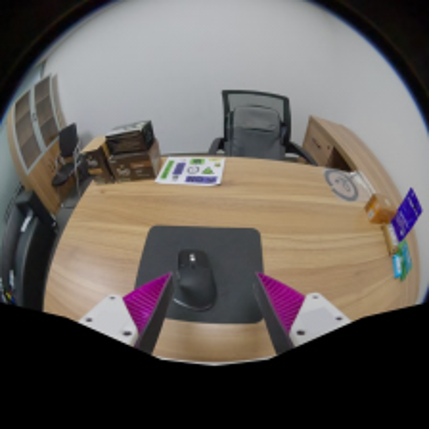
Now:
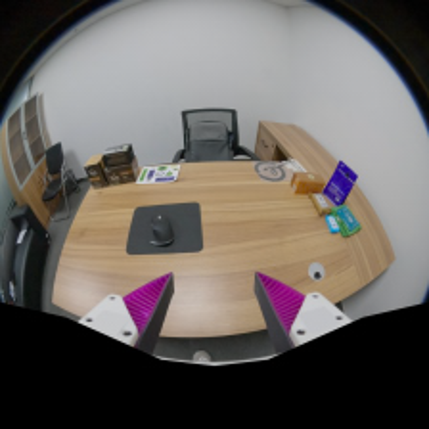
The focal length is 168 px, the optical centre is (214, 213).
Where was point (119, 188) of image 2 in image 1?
[130, 187]
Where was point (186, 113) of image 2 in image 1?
[228, 94]
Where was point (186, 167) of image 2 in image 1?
[234, 164]
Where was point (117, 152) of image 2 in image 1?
[128, 132]
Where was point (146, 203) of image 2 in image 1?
[170, 221]
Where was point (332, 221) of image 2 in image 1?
[398, 263]
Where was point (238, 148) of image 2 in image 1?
[289, 144]
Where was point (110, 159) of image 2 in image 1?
[117, 144]
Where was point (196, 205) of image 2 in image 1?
[255, 236]
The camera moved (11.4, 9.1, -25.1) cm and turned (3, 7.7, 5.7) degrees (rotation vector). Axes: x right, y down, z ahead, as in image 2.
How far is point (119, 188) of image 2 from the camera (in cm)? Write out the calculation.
Same point in image 1: (130, 187)
Lens distortion: too large to triangulate
Depth ≈ 69.2 cm
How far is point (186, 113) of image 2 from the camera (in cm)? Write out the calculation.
Same point in image 1: (228, 94)
Lens distortion: too large to triangulate
Depth ≈ 109.2 cm
